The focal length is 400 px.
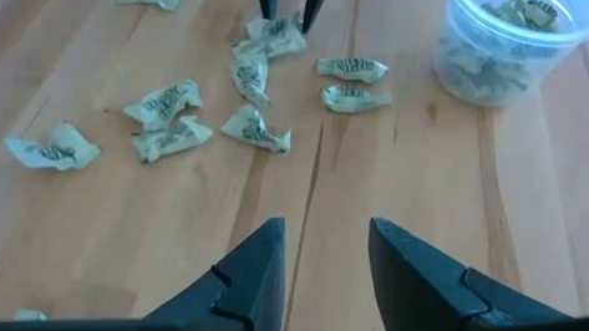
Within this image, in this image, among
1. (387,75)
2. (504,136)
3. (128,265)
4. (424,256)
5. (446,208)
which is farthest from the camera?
(387,75)

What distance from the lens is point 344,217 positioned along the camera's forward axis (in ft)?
0.873

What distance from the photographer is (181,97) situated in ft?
0.989

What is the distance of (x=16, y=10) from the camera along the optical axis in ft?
1.175

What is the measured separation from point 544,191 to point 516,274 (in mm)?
71

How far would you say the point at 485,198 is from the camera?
0.278 metres

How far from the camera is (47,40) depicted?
34.0cm

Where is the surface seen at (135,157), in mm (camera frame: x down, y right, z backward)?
(-6, -111, -283)

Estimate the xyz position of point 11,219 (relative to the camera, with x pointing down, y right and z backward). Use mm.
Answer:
(34, -178, -254)

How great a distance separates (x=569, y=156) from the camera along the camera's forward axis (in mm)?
300

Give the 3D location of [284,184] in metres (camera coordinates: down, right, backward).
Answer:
(0.013, -0.007, -0.277)

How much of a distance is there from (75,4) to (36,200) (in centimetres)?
20.0

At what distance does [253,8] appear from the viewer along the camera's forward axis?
1.225 feet

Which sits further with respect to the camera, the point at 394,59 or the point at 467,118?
the point at 394,59

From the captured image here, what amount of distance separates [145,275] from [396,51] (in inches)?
10.44

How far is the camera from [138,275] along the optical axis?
0.787 ft

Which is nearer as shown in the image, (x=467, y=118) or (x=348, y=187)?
(x=348, y=187)

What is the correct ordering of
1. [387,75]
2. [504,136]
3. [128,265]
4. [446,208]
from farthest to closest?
[387,75] → [504,136] → [446,208] → [128,265]

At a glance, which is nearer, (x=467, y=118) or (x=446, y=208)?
(x=446, y=208)

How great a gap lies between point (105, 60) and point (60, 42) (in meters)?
0.046

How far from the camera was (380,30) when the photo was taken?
1.195ft

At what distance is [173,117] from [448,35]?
0.689 ft

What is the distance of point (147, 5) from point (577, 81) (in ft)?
1.255
